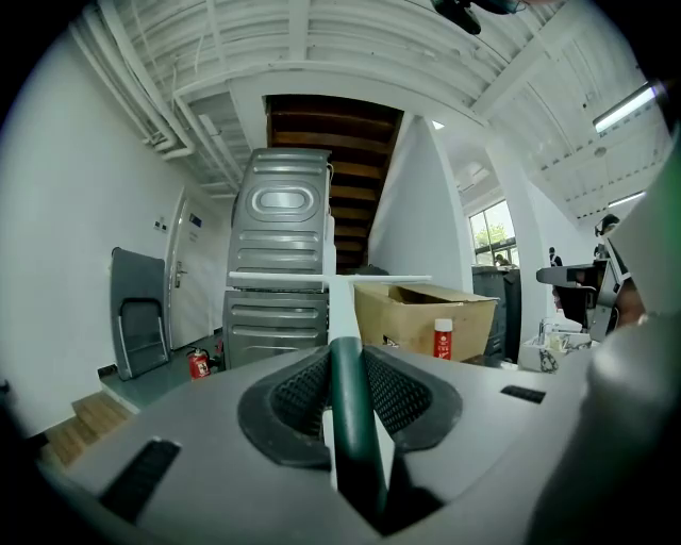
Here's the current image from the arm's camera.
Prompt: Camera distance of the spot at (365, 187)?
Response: 69.2 inches

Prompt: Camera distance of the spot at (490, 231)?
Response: 125.5 inches

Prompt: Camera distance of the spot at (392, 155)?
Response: 54.7 inches

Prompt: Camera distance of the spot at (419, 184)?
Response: 47.9 inches

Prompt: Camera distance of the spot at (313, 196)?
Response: 30.7 inches

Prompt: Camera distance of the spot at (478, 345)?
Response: 21.6 inches

